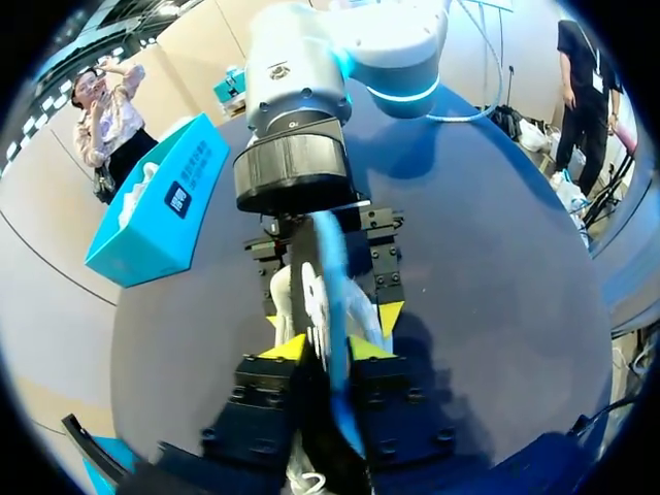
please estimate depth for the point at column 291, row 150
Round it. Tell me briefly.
0.10 m, roughly.
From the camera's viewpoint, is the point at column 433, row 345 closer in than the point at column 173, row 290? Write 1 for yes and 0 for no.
1
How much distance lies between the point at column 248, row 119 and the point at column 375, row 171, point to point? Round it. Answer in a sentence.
They're about 0.21 m apart.
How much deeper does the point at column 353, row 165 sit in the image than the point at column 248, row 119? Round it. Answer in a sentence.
The point at column 353, row 165 sits 0.18 m further back.
